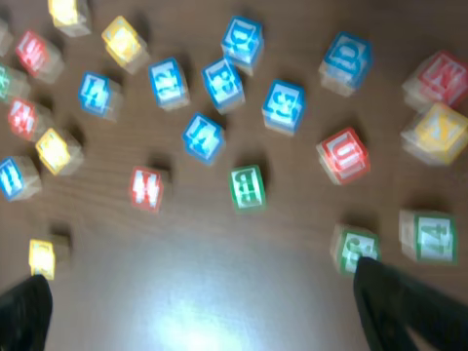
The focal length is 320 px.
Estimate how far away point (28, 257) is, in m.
0.39
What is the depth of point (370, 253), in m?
0.28
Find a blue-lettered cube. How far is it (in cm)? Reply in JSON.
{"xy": [347, 61], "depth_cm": 27.4}
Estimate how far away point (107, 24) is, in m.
0.36
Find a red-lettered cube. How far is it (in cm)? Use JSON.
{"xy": [439, 83], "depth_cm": 26.0}
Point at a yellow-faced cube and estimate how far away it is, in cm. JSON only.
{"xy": [42, 258], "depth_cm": 35.0}
